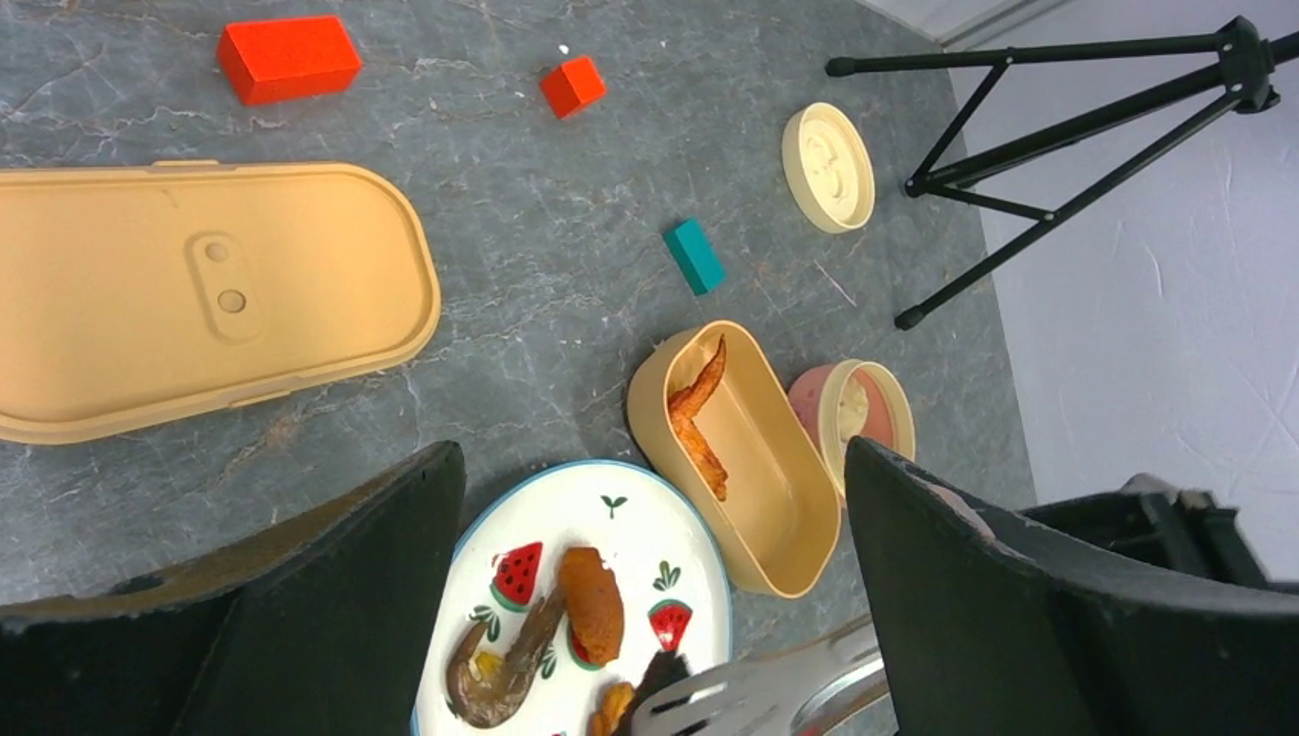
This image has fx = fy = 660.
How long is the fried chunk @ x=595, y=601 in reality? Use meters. 0.065 m
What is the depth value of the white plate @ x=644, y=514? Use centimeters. 40.2 cm
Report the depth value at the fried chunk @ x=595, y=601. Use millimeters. 357 mm
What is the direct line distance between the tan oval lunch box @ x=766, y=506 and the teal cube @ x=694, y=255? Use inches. 7.5 in
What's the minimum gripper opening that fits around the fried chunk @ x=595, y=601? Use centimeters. 3.2 cm
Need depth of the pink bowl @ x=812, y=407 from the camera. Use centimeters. 48.8 cm
